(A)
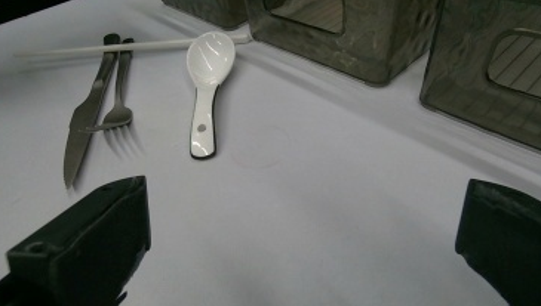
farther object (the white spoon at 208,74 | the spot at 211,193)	The white spoon at 208,74.
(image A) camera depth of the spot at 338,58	24.6 centimetres.
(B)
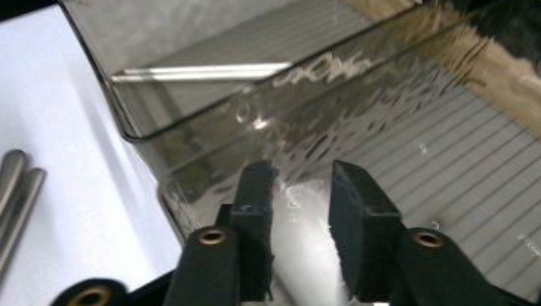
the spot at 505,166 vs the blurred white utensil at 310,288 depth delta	3.7 centimetres.
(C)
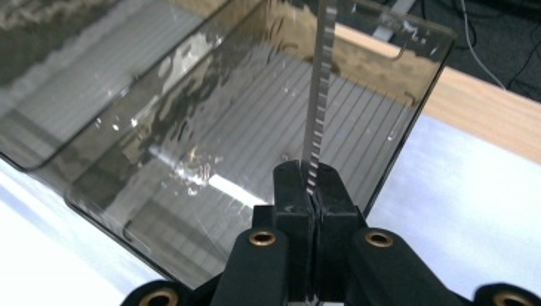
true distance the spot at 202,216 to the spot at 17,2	25.9 centimetres.
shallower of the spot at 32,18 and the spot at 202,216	The spot at 202,216.
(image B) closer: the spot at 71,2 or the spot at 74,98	The spot at 71,2.
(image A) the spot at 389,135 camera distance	20.0 centimetres.
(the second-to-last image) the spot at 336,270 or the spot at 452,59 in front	The spot at 336,270.
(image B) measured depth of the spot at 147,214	21.3 centimetres.
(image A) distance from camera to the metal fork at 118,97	27.5 centimetres.
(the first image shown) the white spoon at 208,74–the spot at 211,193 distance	11.8 centimetres.
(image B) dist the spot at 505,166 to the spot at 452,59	8.2 centimetres.
